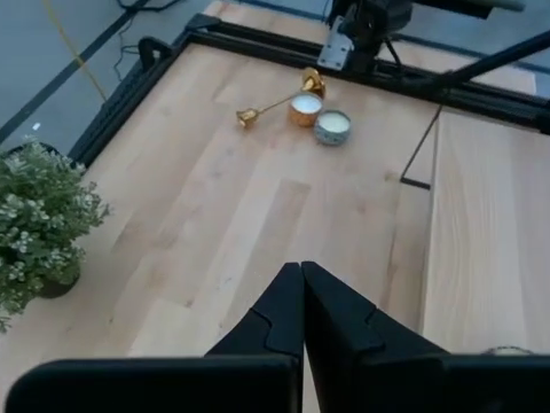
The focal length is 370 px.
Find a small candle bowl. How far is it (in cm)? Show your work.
Position in the image: (334, 121)
Endpoints: (314, 127), (350, 127)
Apparent size = 350 - 314 = 36 px
Actual size ≈ 6.1 cm
Depth = focal length × actual size / apparent size = 370 × 6.1 / 36 = 62.7 cm
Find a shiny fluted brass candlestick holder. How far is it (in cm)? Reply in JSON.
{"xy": [313, 84], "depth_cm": 67.3}
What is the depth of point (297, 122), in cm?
66.8
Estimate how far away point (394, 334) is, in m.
0.064
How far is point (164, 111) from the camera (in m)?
0.678
